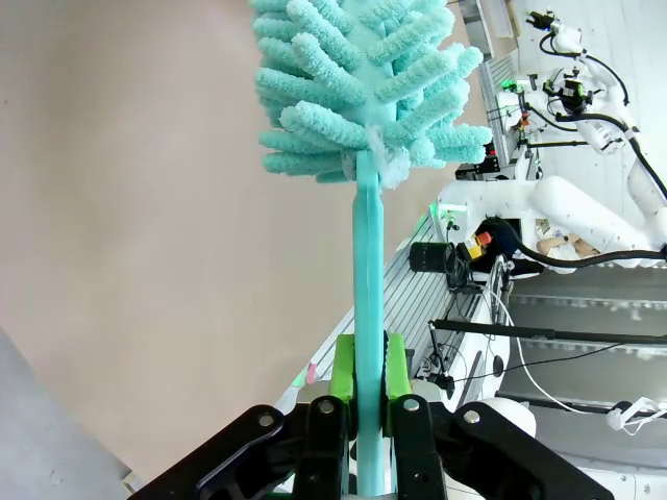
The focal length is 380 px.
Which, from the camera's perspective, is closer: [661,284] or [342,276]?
[342,276]

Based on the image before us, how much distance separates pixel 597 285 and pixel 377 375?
4.310 metres

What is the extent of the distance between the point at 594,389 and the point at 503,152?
84.44 inches

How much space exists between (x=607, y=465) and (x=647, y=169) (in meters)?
2.343

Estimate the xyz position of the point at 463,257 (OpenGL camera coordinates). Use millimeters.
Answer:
(431, -7, -1218)

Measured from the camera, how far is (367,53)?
109mm

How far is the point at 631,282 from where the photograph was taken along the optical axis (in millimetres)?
3181

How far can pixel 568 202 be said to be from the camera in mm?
807

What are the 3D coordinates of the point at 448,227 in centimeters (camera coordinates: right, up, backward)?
(33.0, 8.2, -105.9)

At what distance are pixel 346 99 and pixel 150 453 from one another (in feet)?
1.066

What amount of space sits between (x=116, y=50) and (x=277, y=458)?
12.15 inches

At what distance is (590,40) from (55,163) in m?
3.829

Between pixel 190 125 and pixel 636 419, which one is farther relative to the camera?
pixel 636 419

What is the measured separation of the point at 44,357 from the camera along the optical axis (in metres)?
0.209

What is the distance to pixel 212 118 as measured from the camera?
0.322 meters

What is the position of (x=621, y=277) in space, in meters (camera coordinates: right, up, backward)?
(3.153, -0.239, -3.311)

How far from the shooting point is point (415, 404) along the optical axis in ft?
0.331

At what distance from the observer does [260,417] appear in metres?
0.097

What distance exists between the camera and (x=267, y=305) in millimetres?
389

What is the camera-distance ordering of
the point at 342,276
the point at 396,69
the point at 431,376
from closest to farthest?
the point at 396,69, the point at 342,276, the point at 431,376

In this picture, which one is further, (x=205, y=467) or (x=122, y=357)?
(x=122, y=357)

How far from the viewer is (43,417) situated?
10.08 inches

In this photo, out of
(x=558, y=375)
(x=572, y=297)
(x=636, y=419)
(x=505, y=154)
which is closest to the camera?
(x=636, y=419)
